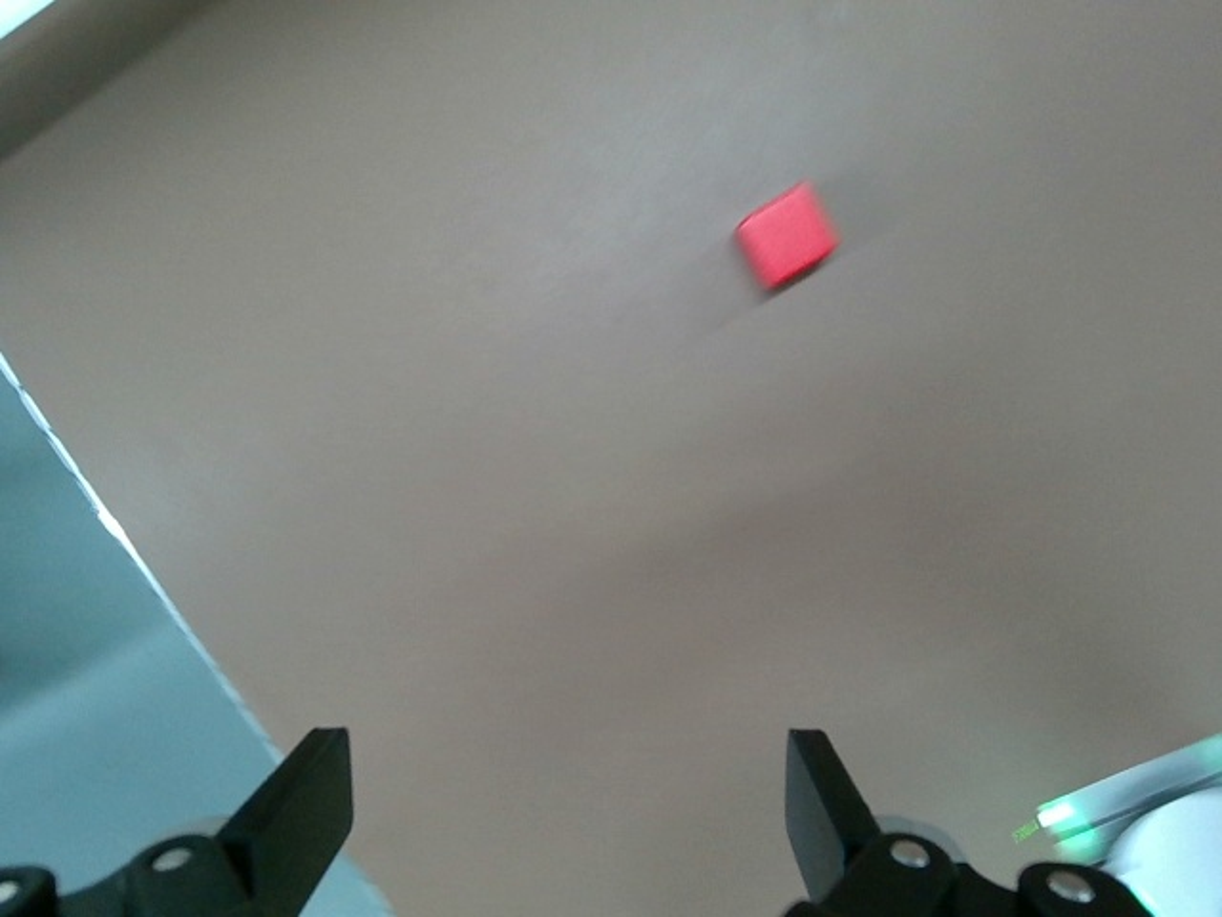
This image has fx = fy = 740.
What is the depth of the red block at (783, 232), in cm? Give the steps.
True size ≈ 5.2 cm
Opposite edges: (766, 205), (806, 270)
Size in pixels = √((806 − 766)² + (270 − 205)²) = 76 px
Depth = focal length × true size ÷ size in pixels = 740 × 5.2 ÷ 76 = 50.6 cm
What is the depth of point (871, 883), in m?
0.098
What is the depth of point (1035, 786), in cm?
61.4
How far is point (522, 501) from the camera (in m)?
0.584
